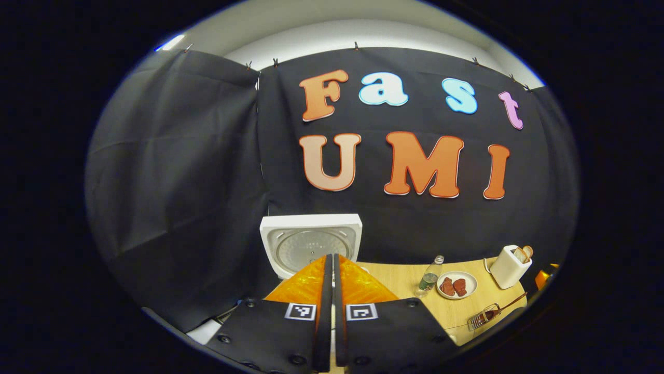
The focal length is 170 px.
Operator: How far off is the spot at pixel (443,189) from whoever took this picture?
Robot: 61.2 centimeters or so.
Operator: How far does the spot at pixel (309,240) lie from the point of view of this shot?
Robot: Somewhere near 36.9 centimeters.
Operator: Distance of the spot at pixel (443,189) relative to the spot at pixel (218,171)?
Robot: Approximately 104.0 centimeters.
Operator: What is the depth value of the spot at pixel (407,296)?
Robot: 45.8 centimeters, roughly.
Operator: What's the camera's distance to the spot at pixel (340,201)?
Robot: Maybe 81.1 centimeters.
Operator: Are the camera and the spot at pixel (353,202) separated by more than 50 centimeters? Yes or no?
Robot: Yes
